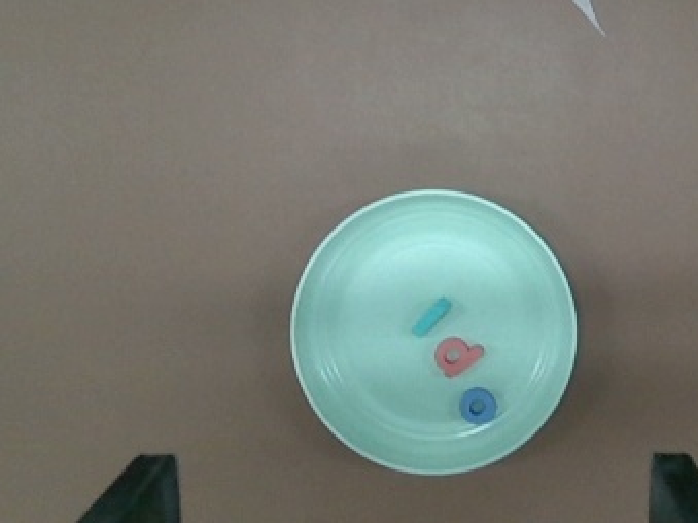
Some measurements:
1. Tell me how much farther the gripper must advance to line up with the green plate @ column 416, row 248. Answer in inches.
Approx. 15.9 in.
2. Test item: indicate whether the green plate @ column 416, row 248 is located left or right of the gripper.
Left for the green plate @ column 416, row 248.
